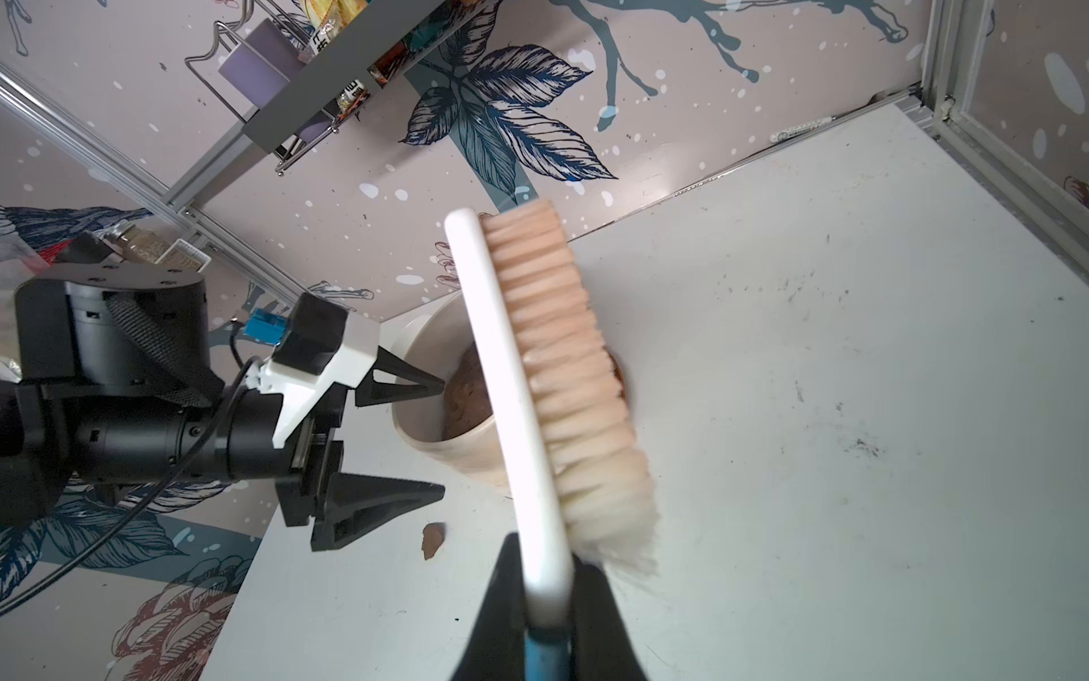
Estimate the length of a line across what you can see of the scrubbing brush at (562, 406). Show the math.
Real size ≈ 3.0 cm
Opposite edges: (496, 421), (619, 394)
Size in pixels = sqrt((619 - 496)^2 + (421 - 394)^2) = 126 px
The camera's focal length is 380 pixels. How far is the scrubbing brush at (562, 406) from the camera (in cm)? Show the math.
Distance from the camera = focal length * real size / size in pixels = 380 * 3.0 / 126 = 9.0 cm
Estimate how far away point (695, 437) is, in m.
0.406
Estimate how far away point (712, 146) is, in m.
0.633
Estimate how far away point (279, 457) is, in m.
0.249
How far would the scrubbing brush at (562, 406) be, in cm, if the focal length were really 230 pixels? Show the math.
Distance from the camera = focal length * real size / size in pixels = 230 * 3.0 / 126 = 5.5 cm
